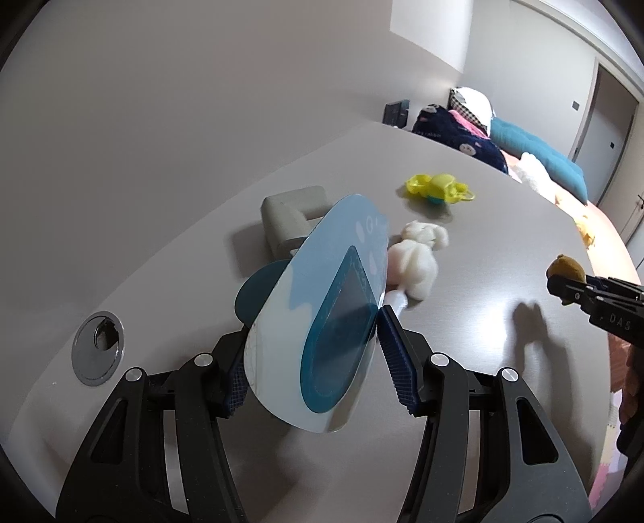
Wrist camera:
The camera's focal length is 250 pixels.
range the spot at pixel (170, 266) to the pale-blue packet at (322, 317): 16.6 centimeters
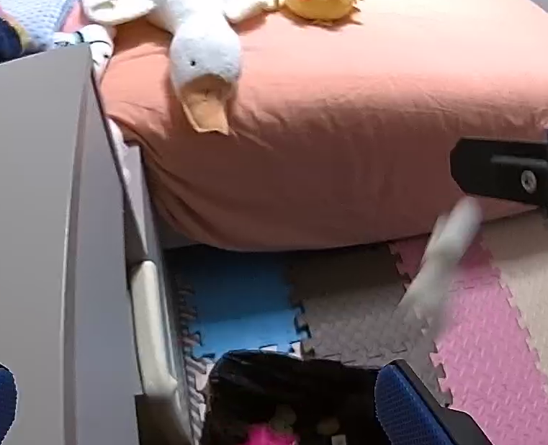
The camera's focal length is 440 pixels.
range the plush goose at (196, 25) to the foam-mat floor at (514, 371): 103.1 centimeters
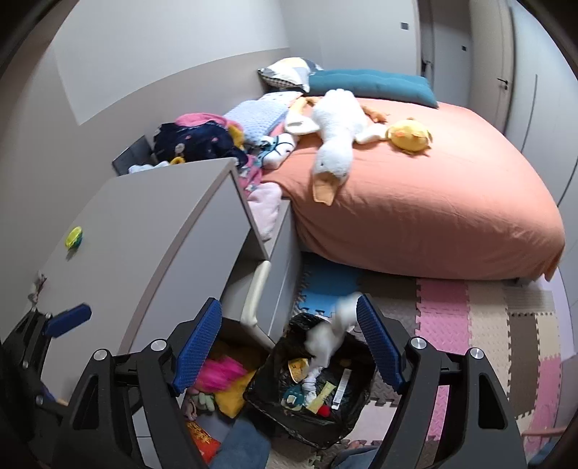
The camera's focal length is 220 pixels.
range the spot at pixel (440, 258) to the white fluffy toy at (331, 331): 55.4 centimeters
